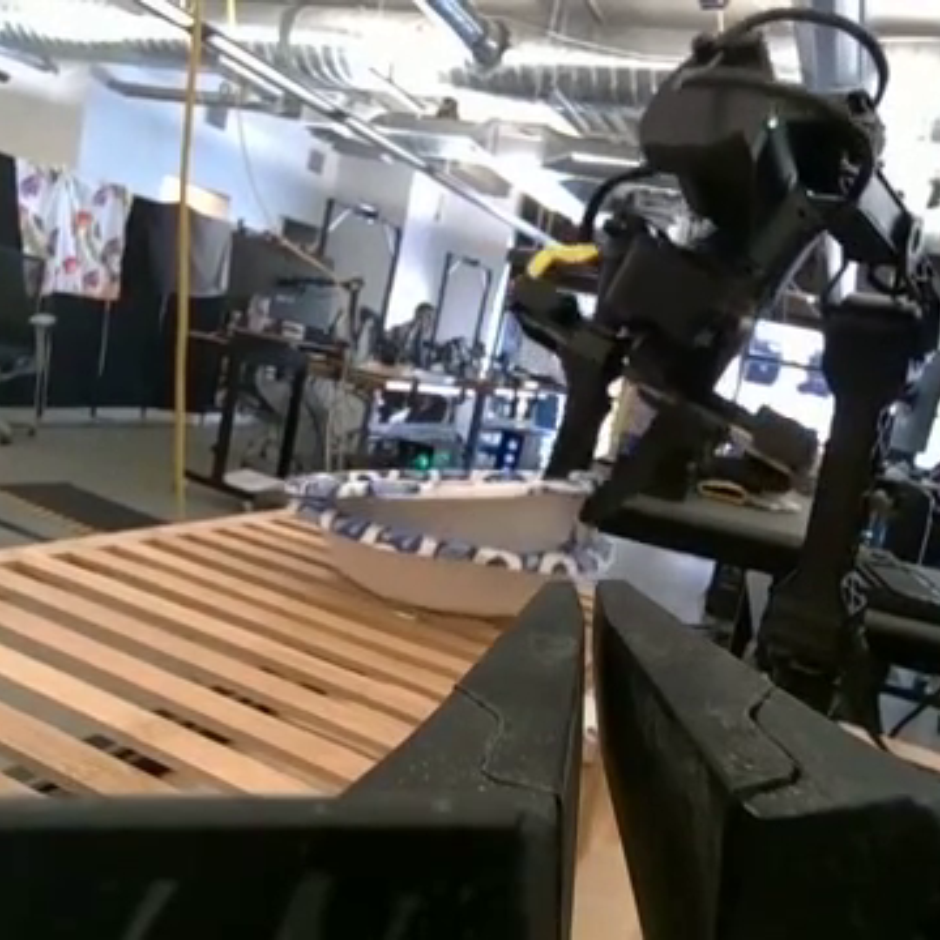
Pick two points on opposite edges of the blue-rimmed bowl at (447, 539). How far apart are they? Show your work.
Real size ≈ 14.7 cm
Edges: (327, 544), (607, 544)
Size in the image = 607 - 327 = 280 px
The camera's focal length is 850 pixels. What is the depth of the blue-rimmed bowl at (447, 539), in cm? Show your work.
Depth = focal length · real size / size in the image = 850 · 14.7 / 280 = 44.6 cm
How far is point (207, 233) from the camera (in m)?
3.973
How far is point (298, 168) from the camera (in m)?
4.851
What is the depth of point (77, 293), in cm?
429.6
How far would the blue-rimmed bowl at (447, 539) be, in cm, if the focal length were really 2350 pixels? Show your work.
Depth = focal length · real size / size in the image = 2350 · 14.7 / 280 = 123.4 cm
